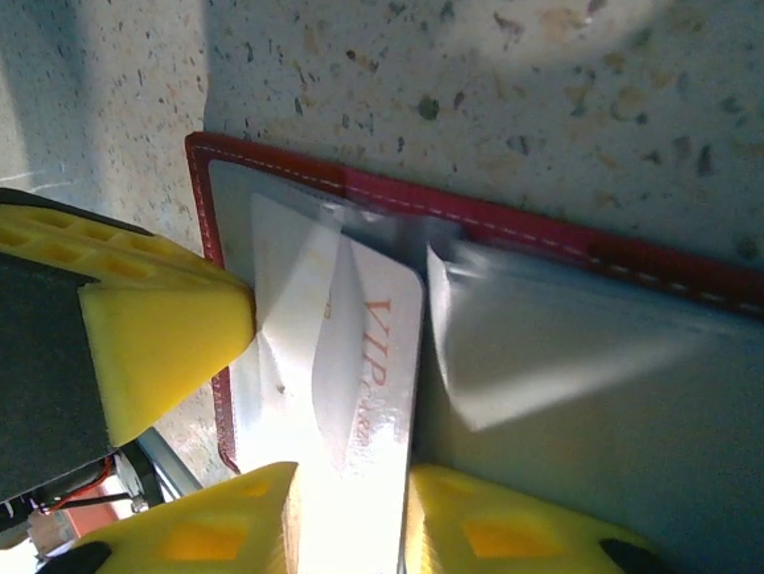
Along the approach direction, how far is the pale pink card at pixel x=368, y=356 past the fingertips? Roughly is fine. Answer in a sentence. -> The fingertips would draw even with the pale pink card at pixel x=368, y=356 after a forward move of 1 cm.
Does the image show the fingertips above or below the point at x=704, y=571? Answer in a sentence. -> In the image, the fingertips are above the point at x=704, y=571.
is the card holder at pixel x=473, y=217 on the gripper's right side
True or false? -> true
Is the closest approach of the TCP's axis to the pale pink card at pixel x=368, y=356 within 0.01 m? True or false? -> false
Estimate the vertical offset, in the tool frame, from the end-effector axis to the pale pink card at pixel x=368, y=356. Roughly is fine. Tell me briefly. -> Shift 2 cm up.
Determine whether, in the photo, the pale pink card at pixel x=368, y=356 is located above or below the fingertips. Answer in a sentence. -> In the photo, the pale pink card at pixel x=368, y=356 is above the fingertips.
